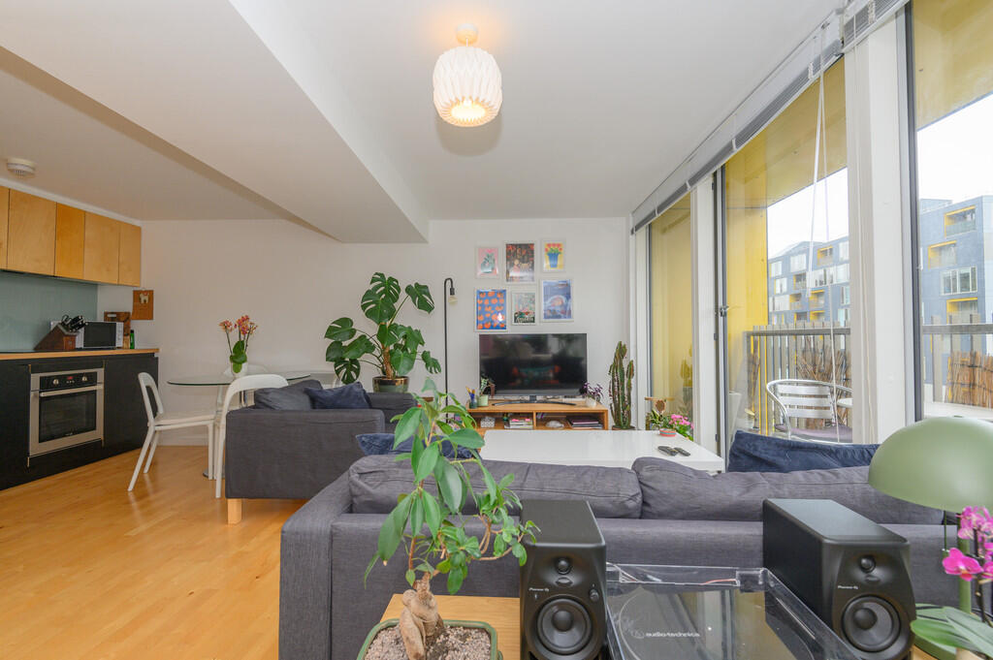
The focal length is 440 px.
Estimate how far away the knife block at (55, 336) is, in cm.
360.6
